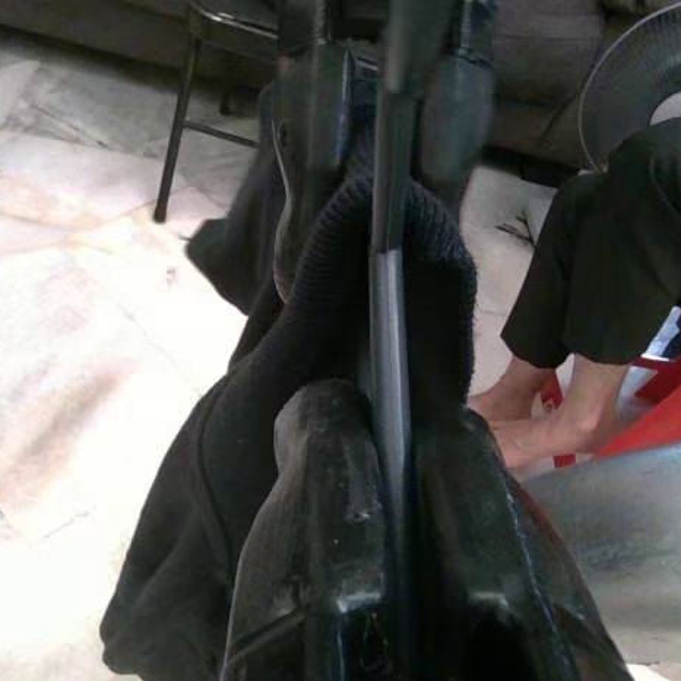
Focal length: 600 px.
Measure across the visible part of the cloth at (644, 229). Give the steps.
Real span ~ 25.2 cm
Endpoints: (640, 133), (649, 340)
Span in the image = sqrt((649 - 640)**2 + (340 - 133)**2) = 207 px
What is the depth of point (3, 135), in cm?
118.5
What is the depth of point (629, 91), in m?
1.183
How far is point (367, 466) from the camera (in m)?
0.069
